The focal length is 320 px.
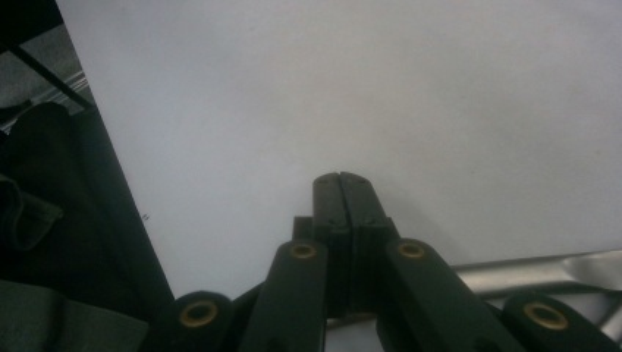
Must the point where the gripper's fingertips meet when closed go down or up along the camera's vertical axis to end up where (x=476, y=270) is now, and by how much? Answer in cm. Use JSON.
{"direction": "down", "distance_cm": 2.4}

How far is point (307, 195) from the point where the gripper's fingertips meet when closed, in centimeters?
1.8

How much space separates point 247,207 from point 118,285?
4.44 inches

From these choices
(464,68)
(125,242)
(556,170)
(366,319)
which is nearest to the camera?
(366,319)

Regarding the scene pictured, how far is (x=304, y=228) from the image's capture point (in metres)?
0.084

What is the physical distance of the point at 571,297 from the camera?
9.8 cm

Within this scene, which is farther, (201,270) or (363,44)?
(363,44)

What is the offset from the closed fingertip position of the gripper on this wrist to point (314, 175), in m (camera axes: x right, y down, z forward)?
(-0.007, -0.007, 0.017)

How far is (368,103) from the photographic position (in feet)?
0.456

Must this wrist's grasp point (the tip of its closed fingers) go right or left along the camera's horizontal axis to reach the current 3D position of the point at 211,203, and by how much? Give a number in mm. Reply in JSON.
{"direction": "left", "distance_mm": 50}

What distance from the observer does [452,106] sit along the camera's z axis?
0.131m

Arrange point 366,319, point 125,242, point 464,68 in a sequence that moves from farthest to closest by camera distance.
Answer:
point 125,242 > point 464,68 > point 366,319

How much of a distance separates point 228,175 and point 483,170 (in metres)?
0.101

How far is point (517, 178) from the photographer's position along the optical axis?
116 millimetres

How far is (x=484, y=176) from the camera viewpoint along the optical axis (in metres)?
0.118

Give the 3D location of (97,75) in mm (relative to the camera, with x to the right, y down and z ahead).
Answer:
(-119, -56, 177)

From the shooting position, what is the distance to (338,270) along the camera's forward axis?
76 millimetres

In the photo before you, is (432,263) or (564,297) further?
(564,297)

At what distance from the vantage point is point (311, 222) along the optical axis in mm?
86

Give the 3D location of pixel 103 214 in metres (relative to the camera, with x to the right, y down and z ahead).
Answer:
(-0.130, 0.024, 0.199)

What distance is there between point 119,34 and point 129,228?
116 mm

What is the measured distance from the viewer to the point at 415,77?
0.140 meters

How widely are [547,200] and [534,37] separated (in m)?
0.076

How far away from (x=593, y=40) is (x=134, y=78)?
21.6 cm

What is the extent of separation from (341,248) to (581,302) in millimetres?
82

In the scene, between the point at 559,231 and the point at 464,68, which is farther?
the point at 464,68

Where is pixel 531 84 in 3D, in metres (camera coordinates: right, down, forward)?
(0.090, -0.037, 0.129)
